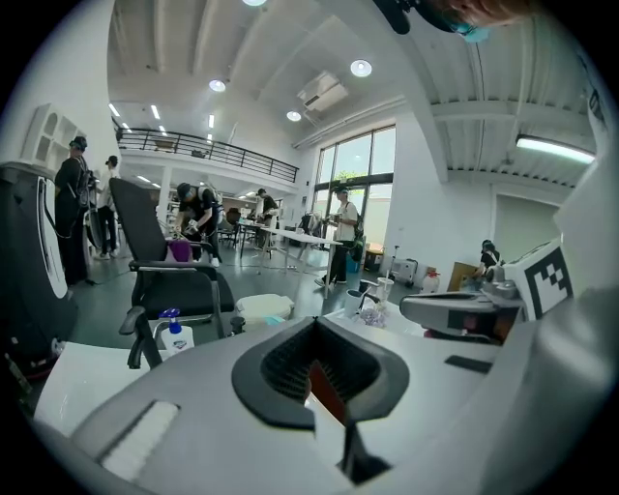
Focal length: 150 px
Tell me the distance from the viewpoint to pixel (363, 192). Approx. 4.235 m
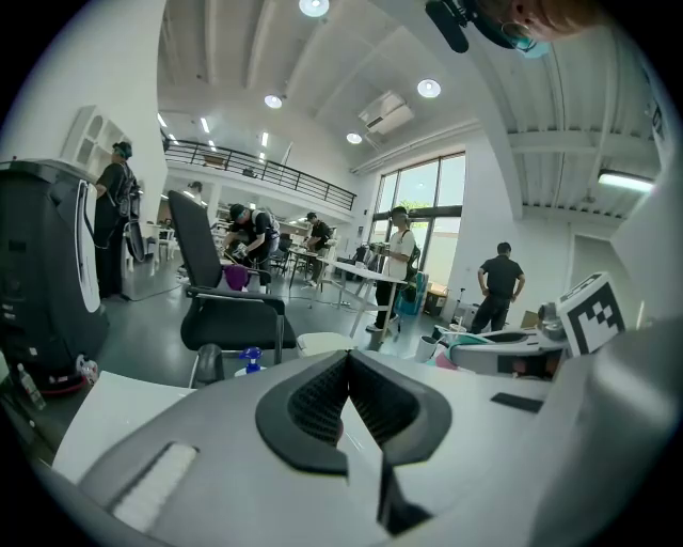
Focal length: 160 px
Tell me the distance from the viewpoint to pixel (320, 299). Approx. 2.782 m
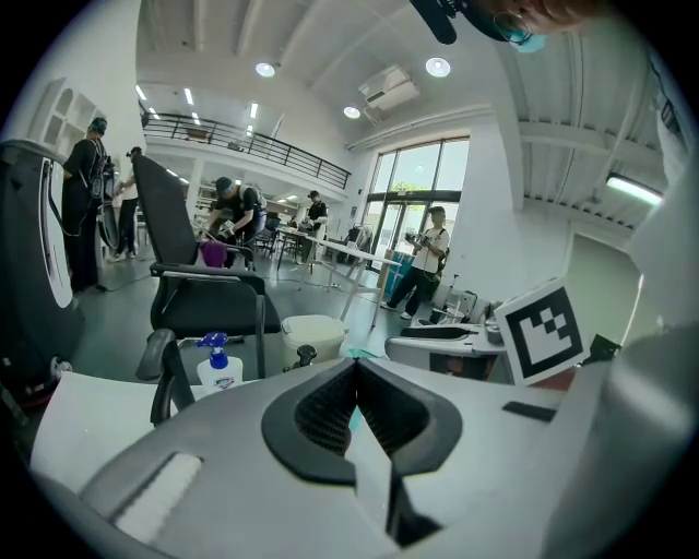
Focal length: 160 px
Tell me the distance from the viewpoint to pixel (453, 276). Approx. 3.131 m
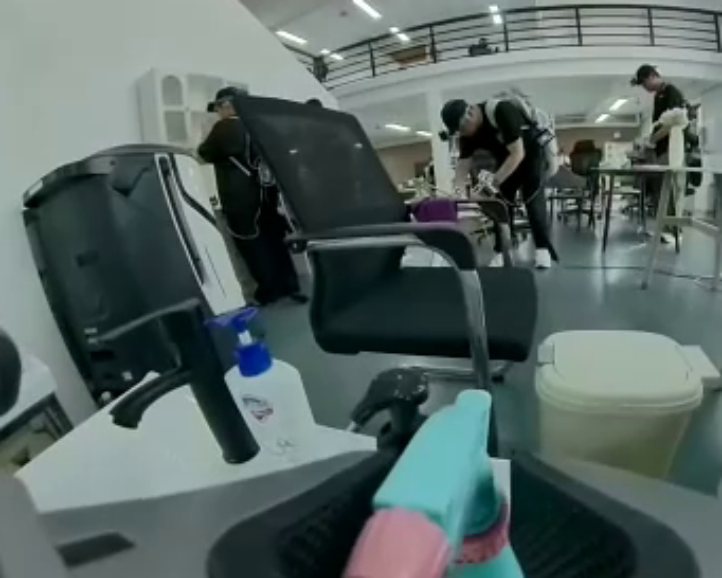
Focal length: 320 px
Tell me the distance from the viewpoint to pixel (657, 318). Approx. 1.089 m
